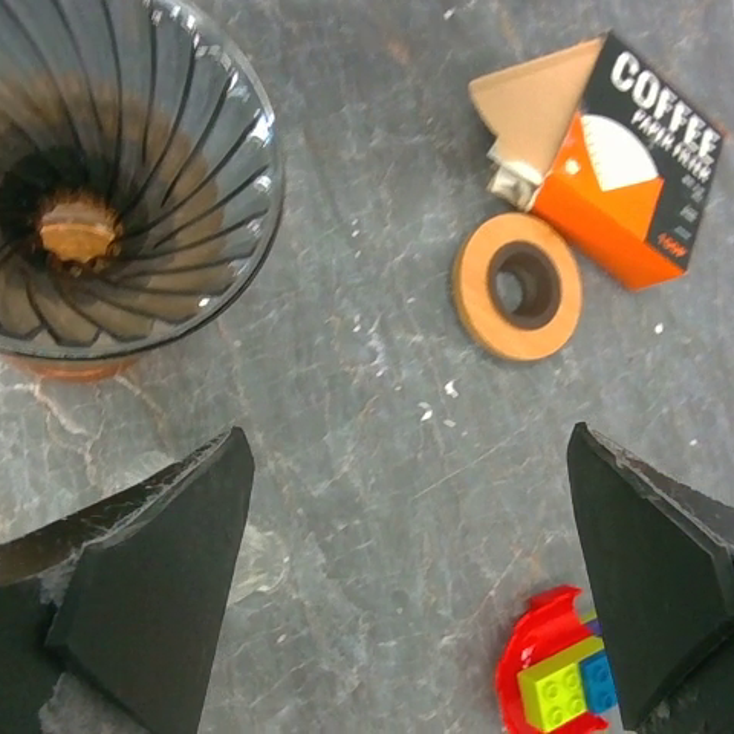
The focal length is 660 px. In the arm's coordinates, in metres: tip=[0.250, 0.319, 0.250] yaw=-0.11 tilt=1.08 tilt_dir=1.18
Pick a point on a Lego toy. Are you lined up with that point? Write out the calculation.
Lego toy: at (555, 691)
Where the gripper would land, going straight down: (205, 448)
Error right in the picture ≈ 0.201 m
Error up in the picture ≈ -0.146 m
Picture right, in the arm's axes = (cos(yaw), sin(yaw)) = (cos(-0.11), sin(-0.11)) = (0.994, -0.110)
Picture up, in the arm's axes = (-sin(yaw), cos(yaw)) = (0.110, 0.994)
Move = error right × picture right + error up × picture up = 0.201 × (0.994, -0.110) + (-0.146) × (0.110, 0.994) = (0.184, -0.167) m
Goal = tip + move = (0.250, 0.319) + (0.184, -0.167) = (0.434, 0.152) m
Length of the move = √(0.184² + (-0.167)²) = 0.248 m
Lined up (within 0.02 m)? 0.248 ≥ 0.02, so no
